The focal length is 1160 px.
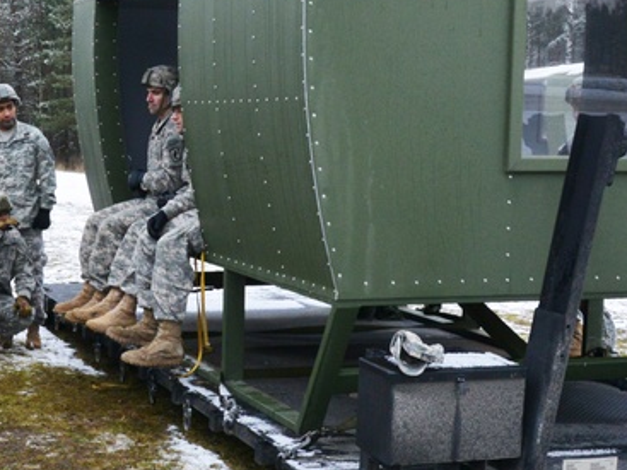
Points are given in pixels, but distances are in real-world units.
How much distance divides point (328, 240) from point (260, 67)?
90 cm

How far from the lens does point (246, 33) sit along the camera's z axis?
522 centimetres

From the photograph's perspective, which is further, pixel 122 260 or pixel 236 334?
pixel 122 260

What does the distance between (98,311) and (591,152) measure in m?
4.08

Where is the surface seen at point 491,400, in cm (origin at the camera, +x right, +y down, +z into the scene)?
(65, 62, 445)

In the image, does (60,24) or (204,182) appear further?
(60,24)

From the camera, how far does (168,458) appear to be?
231 inches

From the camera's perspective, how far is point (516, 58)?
486 centimetres

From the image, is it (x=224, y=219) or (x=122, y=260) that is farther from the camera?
(x=122, y=260)

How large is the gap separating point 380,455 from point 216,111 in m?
2.01

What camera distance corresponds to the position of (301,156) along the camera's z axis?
4.72 metres

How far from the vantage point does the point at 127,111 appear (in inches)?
340

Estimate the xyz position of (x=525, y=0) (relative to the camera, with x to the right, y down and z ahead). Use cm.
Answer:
(83, -94, 484)

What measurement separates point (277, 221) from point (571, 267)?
128cm

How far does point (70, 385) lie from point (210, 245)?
2.05m

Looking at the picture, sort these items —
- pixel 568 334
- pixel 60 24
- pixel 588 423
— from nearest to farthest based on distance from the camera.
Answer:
pixel 568 334
pixel 588 423
pixel 60 24

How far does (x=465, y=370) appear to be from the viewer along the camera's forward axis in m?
4.42

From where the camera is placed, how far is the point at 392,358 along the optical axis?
4.41m

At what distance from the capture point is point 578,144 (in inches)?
179

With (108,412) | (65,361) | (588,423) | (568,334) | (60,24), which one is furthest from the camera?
(60,24)

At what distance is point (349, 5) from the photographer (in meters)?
4.62

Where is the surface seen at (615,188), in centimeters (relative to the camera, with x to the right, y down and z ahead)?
(124, -19, 509)

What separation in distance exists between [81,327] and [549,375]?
4.49 m
